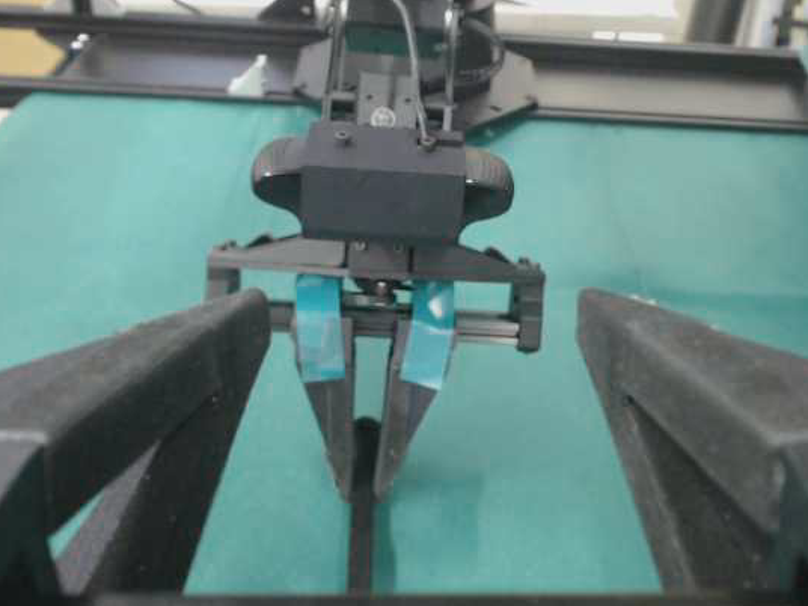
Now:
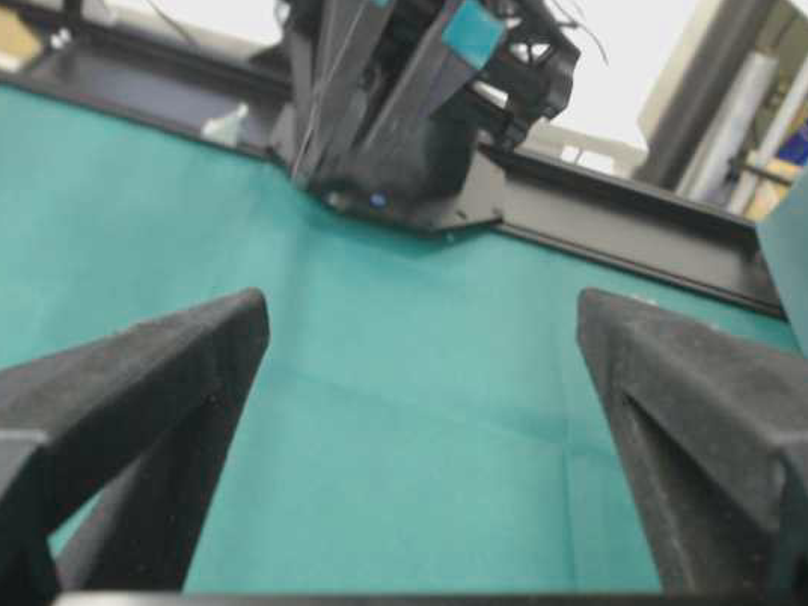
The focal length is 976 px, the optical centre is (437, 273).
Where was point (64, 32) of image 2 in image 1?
[82, 36]
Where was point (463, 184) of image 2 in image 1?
[491, 81]
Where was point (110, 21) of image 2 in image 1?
[121, 13]
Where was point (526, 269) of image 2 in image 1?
[572, 145]
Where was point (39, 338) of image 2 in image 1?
[116, 300]
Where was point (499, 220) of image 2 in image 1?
[534, 105]
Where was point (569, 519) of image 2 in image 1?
hidden
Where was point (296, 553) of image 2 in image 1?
hidden
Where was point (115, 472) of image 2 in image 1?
on the gripper
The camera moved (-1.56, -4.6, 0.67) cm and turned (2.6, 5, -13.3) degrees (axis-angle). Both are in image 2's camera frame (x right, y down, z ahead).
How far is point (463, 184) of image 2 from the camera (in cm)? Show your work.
Same point in image 1: (491, 81)
Lens distortion: small
With the camera's turn undone = (491, 81) rotated by (-2.6, -5, 13.3) degrees = (444, 134)
Disparity in y = 134 - 184 = -50 px
Pixels from centre = 134 - 273 = -139 px
Depth = (focal length * move down - pixels from centre * move ahead) / disparity = (976 * (-4.6) - (-139) * 0.67) / (-50) = (-4489.6 - (-93.13)) / (-50) = -4396.47 / (-50) = 87.9 cm
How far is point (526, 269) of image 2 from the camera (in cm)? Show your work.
Same point in image 1: (572, 145)
Lens distortion: small
With the camera's turn undone = (572, 145) rotated by (-2.6, -5, 13.3) degrees = (507, 215)
Disparity in y = 215 - 269 = -54 px
Pixels from centre = 215 - 273 = -58 px
Depth = (focal length * move down - pixels from centre * move ahead) / disparity = (976 * (-4.6) - (-58) * 0.67) / (-54) = (-4489.6 - (-38.86)) / (-54) = -4450.74 / (-54) = 82.4 cm
